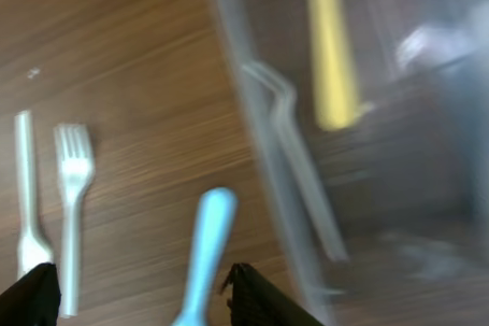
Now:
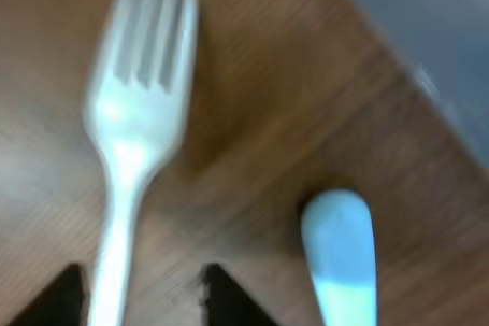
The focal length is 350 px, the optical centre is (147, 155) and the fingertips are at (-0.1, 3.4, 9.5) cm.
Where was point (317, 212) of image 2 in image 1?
[207, 193]
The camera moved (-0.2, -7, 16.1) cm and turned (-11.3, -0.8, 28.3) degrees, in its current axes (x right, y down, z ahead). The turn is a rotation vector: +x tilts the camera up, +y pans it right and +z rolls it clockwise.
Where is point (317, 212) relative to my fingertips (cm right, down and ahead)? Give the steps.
Match in image 1: (207, 193)
Lens distortion: small
Without the rotation = (207, 193) rotated by (11.3, 0.8, -28.3) degrees = (206, 92)
Shift in y = 92 - 212 = -120 px
Pixels from centre = 92 - 155 = -63 px
Depth = (focal length * move down - pixels from centre * move ahead) / shift = (350 * (-7) - (-63) * 16.1) / (-120) = (-2450 - (-1014.3)) / (-120) = -1435.7 / (-120) = 12.0 cm
Right of the camera = (x - centre x) * depth / focal length = (317 - 147) * 12.0 / 350 = 5.8 cm
Down from the camera = (y - centre y) * depth / focal length = (212 - 155) * 12.0 / 350 = 2.0 cm
From the fingertips = (right, down, depth) - fingertips = (5.8, 2.0, 12.0) - (-0.1, 3.4, 9.5) = (5.9, -1.4, 2.5) cm
Between the fingers? no
